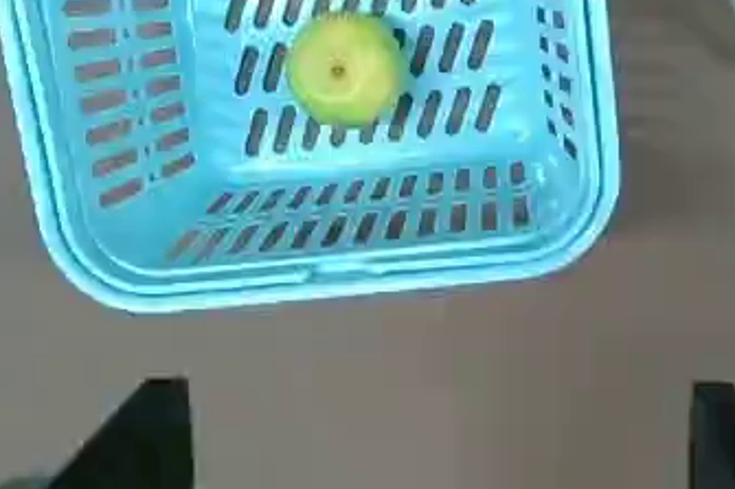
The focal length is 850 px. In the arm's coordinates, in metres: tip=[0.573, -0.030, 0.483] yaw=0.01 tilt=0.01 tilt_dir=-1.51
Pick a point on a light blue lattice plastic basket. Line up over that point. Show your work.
Light blue lattice plastic basket: pixel (104, 226)
Spot straight below the gripper: (490, 101)
Offset right in the image ≈ -0.224 m
Offset up in the image ≈ -0.055 m
Image right, in the arm's axes = (cos(yaw), sin(yaw)) = (cos(0.01), sin(0.01)) = (1.000, 0.010)
Image up, in the arm's axes = (-sin(yaw), cos(yaw)) = (-0.010, 1.000)
Move = offset right × image right + offset up × image up = -0.224 × (1.000, 0.010) + (-0.055) × (-0.010, 1.000) = (-0.223, -0.057) m
Target = tip + move = (0.573, -0.030) + (-0.223, -0.057) = (0.350, -0.087) m
Distance to move = √((-0.223)² + (-0.057)²) = 0.230 m
Already lined up (within 0.02 m)? 0.230 ≥ 0.02, so no
